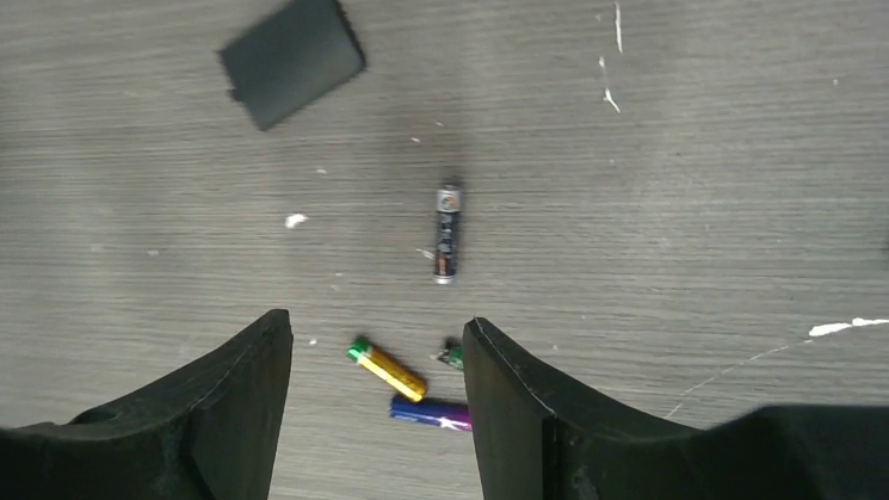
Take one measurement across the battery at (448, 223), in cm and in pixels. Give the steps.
True size: about 4.4 cm
Endpoints: (446, 283), (450, 184)
Apparent size = sqrt((450 - 446)^2 + (283 - 184)^2) = 99 px
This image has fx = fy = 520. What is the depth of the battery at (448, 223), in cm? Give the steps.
Distance from the camera = focal length * true size / apparent size = 520 * 4.4 / 99 = 23.1 cm
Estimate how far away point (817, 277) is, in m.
0.201
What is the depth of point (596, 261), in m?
0.218
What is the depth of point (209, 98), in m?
0.233
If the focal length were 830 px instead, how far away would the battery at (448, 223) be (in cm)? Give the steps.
Distance from the camera = focal length * true size / apparent size = 830 * 4.4 / 99 = 36.9 cm
